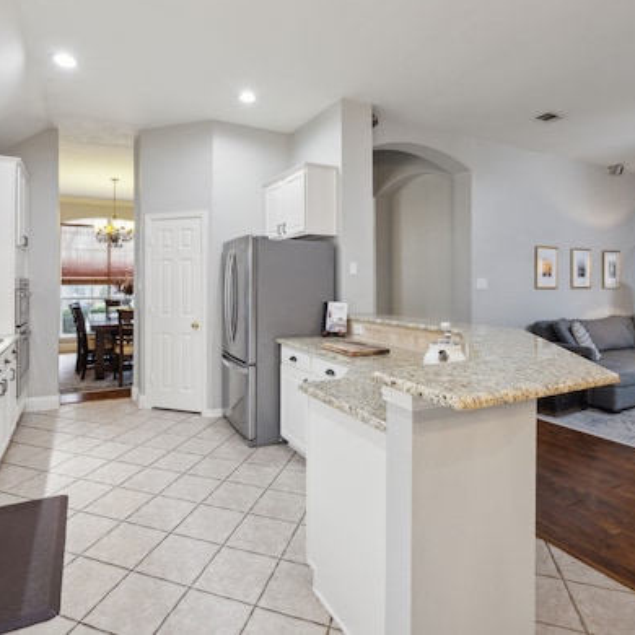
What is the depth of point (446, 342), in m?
1.74
